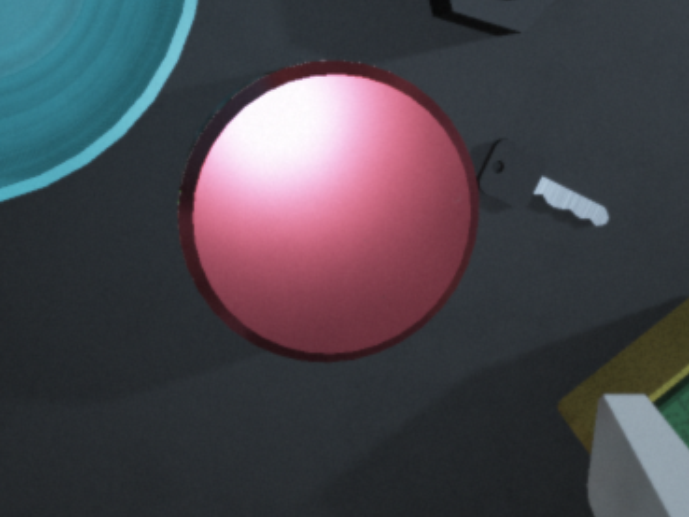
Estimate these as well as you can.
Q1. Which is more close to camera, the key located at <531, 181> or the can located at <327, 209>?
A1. the can

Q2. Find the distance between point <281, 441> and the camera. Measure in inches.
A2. approx. 10.8 inches

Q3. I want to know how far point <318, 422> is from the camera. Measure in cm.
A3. approx. 27.5 centimeters

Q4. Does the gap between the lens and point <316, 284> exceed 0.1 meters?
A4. yes

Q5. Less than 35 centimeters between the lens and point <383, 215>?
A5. yes

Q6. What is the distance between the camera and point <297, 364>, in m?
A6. approx. 0.270 meters

